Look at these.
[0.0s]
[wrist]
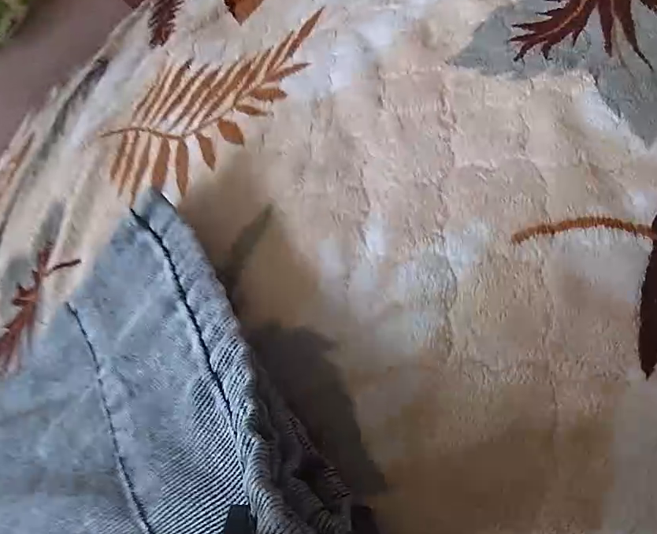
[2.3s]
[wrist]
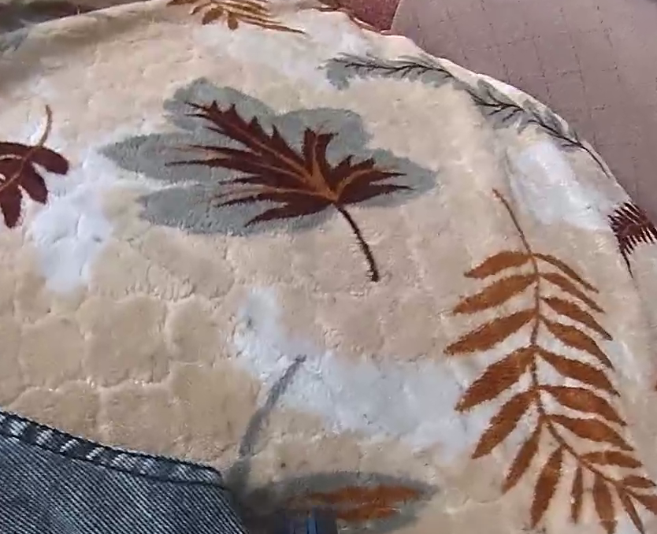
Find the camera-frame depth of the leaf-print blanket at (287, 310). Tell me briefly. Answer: About 0.191 m from the camera.
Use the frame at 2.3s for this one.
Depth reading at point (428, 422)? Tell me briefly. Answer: Approximately 0.179 m.
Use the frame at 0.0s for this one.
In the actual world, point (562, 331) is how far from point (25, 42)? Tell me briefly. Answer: Just about 0.648 m.
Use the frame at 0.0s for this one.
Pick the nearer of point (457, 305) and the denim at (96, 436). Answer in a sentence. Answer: I'd say point (457, 305).
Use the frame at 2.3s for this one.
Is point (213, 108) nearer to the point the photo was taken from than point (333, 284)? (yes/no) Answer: No
